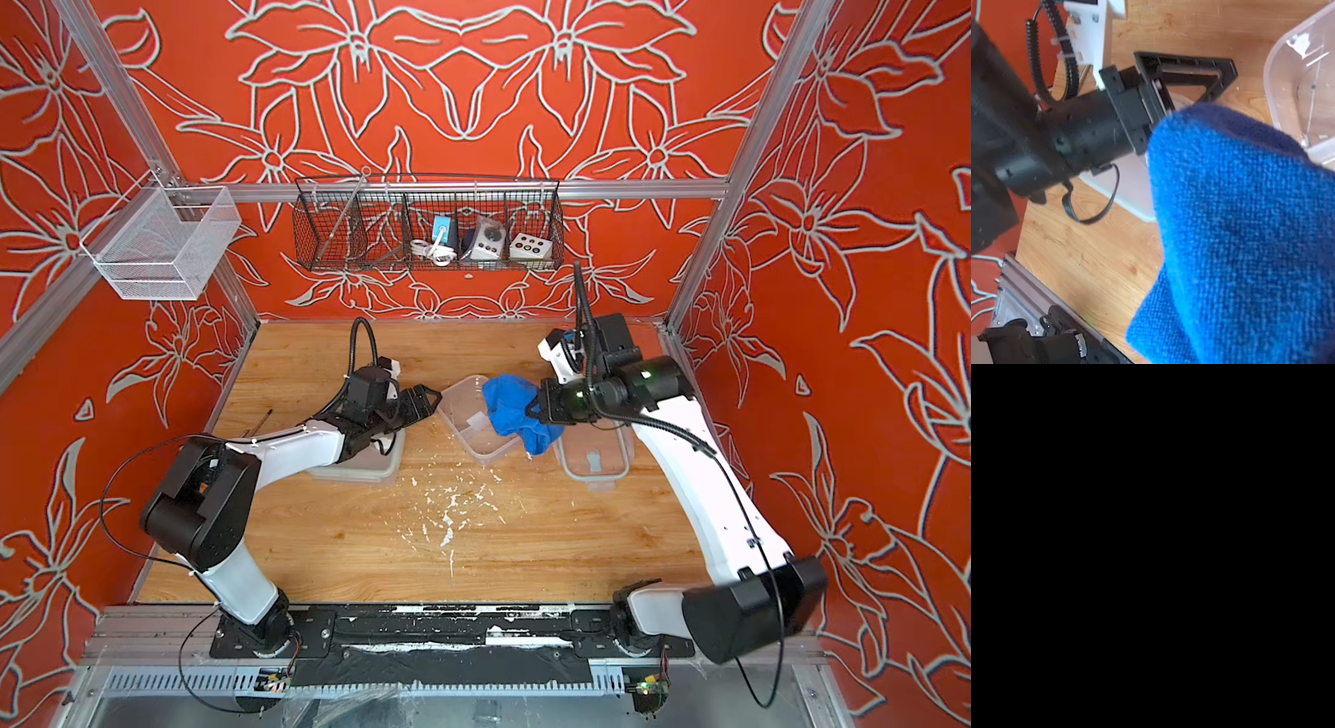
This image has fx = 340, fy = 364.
the blue cloth at (1287, 270) depth (from camera) (inches) = 3
depth of the surface at (978, 320) (inches) = 33
distance from camera to the surface at (1090, 316) (inches) = 24
depth at the surface at (1007, 282) (inches) = 32
the surface at (995, 73) range from camera (inches) = 11
nearer item, the surface at (972, 165) vs the surface at (1273, 196) = surface at (1273, 196)
